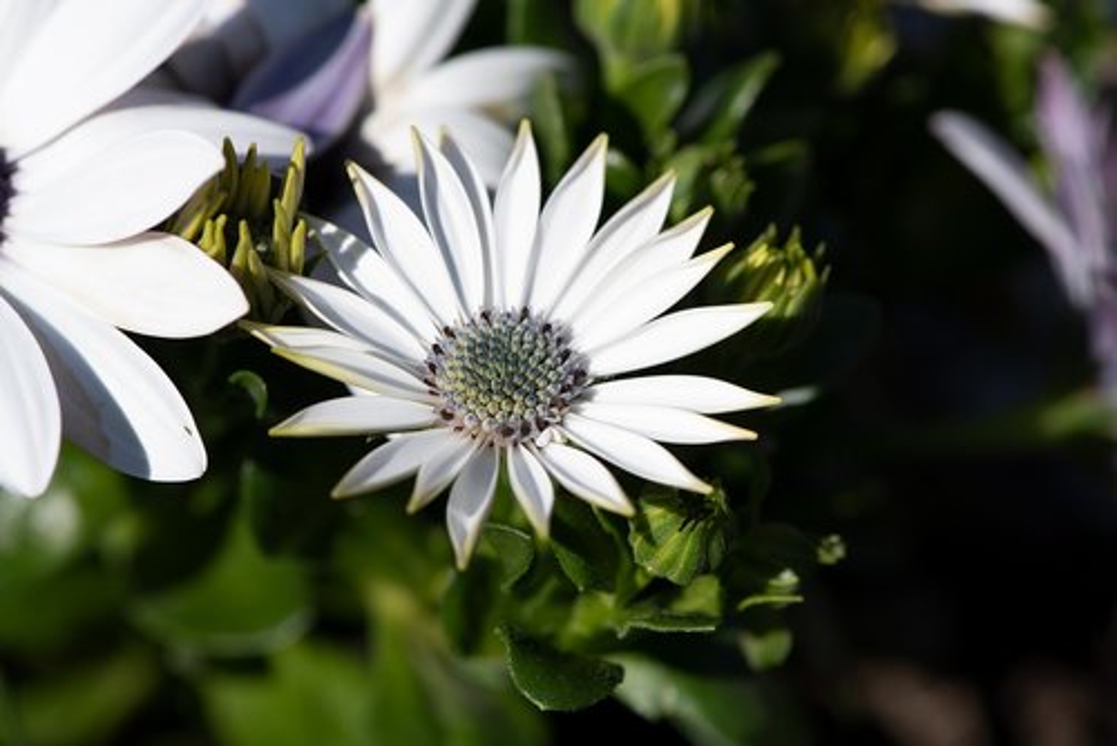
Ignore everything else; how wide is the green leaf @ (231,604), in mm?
17mm
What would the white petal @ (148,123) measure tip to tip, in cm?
2.8cm
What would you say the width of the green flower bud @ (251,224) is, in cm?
1.3cm
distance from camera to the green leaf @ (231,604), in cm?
31.5cm
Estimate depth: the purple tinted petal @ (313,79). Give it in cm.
26.4cm
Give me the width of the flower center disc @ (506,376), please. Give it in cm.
1.5cm
